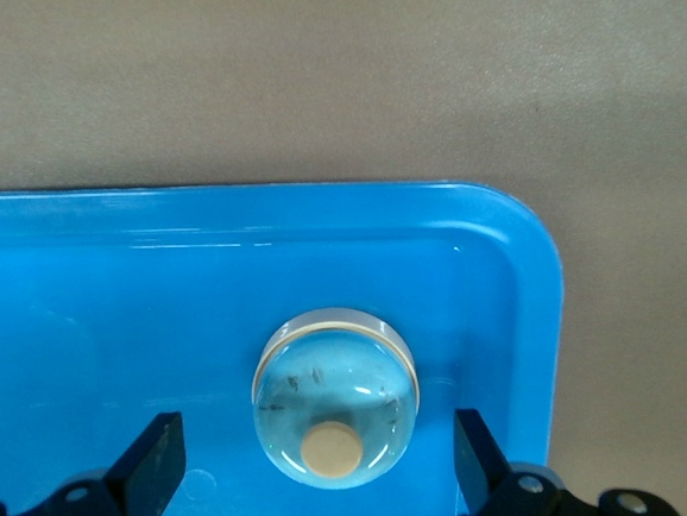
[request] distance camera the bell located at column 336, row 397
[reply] around 148 mm
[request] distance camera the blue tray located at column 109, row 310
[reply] around 182 mm
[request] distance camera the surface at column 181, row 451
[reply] around 149 mm
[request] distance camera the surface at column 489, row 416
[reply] around 168 mm
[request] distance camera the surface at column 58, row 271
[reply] around 179 mm
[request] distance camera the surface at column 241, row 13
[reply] around 155 mm
